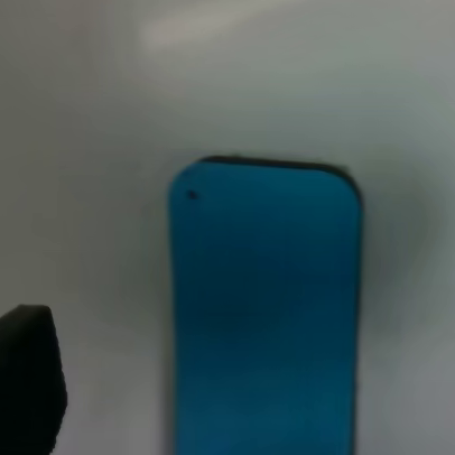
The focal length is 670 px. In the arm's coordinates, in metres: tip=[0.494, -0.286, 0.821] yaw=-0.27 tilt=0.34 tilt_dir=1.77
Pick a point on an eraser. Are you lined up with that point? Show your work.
Eraser: pixel (265, 306)
Going straight down, the gripper lands at: (381, 285)
Error right in the image ≈ -0.032 m
Error up in the image ≈ -0.005 m
Image right, in the arm's axes = (cos(yaw), sin(yaw)) = (cos(-0.27), sin(-0.27)) = (0.964, -0.267)
Image up, in the arm's axes = (-sin(yaw), cos(yaw)) = (0.267, 0.964)
Move = error right · image right + error up · image up = -0.032 · (0.964, -0.267) + (-0.005) · (0.267, 0.964) = (-0.032, 0.004) m
New position = tip + move = (0.494, -0.286) + (-0.032, 0.004) = (0.462, -0.282) m
Distance to move = √((-0.032)² + 0.004²) = 0.032 m
Lined up (within 0.02 m)? 0.032 ≥ 0.02, so no
